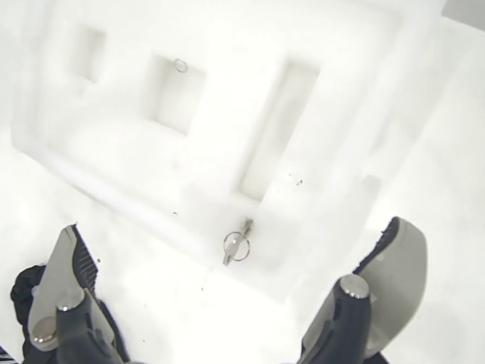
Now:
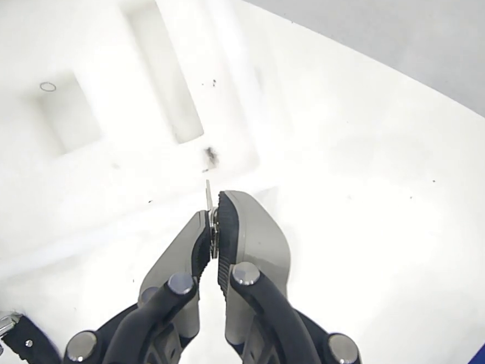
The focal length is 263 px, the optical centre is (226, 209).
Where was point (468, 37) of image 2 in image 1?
out of view
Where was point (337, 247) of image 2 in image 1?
[460, 295]
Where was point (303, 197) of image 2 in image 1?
[416, 220]
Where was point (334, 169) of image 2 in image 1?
[465, 188]
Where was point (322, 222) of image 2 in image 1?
[441, 257]
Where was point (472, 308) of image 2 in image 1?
out of view
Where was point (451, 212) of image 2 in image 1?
out of view
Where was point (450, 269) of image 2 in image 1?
out of view
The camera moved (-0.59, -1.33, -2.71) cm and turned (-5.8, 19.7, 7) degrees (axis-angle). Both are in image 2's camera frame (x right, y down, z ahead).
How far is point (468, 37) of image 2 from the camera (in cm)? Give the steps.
Match in image 1: out of view, so can't triangulate
Depth ≈ 61.2 cm
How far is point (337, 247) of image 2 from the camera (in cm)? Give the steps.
Match in image 1: (460, 295)
Lens distortion: too large to triangulate
Depth ≈ 25.7 cm
